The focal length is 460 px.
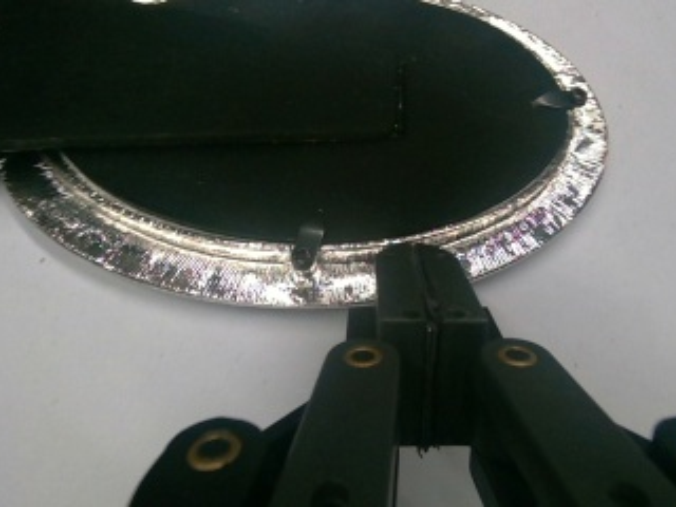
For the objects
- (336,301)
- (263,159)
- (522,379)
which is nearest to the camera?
(522,379)

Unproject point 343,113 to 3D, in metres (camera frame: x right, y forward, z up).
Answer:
(0.002, 0.126, 0.039)

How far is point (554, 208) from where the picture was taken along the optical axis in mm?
104

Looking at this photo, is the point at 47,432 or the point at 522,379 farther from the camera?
the point at 47,432

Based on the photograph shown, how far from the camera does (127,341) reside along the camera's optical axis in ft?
0.36

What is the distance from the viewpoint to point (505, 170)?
11.0 centimetres

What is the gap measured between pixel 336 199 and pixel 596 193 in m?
0.08

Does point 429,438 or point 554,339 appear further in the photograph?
point 554,339

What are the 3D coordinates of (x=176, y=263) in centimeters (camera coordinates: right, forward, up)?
(-3.3, 9.7, -0.2)

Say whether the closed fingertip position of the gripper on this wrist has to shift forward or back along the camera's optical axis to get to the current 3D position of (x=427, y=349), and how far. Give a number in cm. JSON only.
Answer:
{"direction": "back", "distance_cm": 3.8}

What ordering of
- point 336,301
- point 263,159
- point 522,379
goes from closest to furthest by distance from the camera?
1. point 522,379
2. point 336,301
3. point 263,159

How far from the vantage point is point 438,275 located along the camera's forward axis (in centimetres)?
8.4

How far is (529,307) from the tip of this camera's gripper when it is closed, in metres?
0.03

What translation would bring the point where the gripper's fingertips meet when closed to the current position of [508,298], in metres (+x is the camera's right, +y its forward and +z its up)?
(0.024, -0.002, -0.005)

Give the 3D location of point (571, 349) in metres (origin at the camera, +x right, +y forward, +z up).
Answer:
(0.057, 0.107, -0.023)

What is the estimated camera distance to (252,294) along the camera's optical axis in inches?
3.81

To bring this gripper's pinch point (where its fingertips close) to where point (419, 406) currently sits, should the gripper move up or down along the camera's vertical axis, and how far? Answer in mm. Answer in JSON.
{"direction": "down", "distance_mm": 18}

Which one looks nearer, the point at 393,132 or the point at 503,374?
the point at 503,374

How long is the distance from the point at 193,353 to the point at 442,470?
0.06m

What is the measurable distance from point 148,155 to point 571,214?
0.10 m

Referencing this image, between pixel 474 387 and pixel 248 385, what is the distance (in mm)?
56

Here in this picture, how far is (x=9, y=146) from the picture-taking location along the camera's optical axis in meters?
0.11

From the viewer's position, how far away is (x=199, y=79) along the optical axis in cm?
13.6

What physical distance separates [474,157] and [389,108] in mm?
30

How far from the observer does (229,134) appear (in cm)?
11.8

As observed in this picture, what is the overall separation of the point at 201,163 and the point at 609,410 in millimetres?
112

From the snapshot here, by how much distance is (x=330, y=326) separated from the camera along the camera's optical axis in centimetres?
9.4
